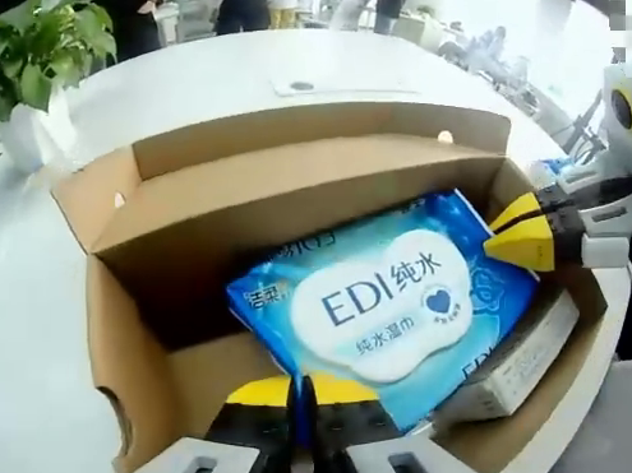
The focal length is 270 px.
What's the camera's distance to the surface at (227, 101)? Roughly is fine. 35 centimeters
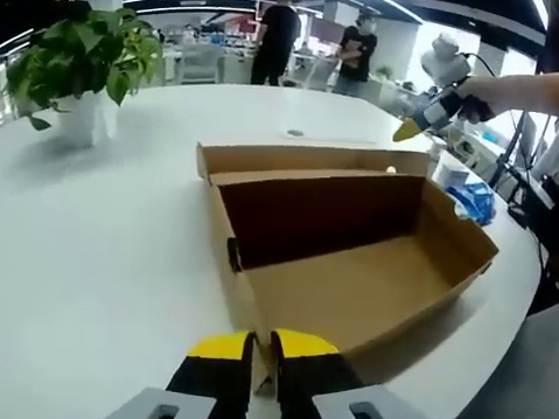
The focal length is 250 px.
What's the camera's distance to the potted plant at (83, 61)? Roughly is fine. 26 centimeters
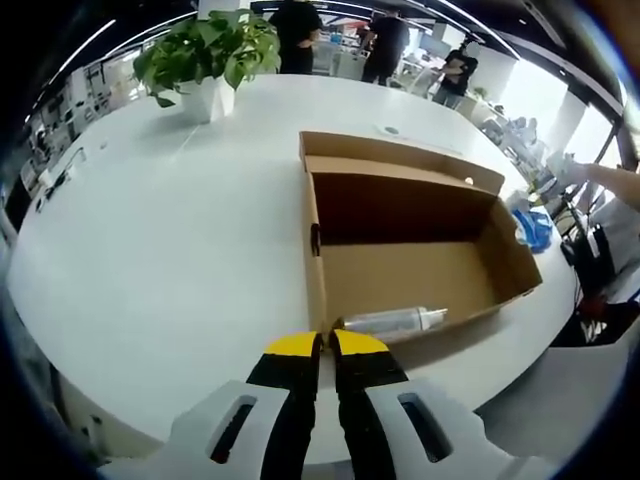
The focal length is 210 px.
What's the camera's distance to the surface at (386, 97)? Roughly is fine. 70 centimeters
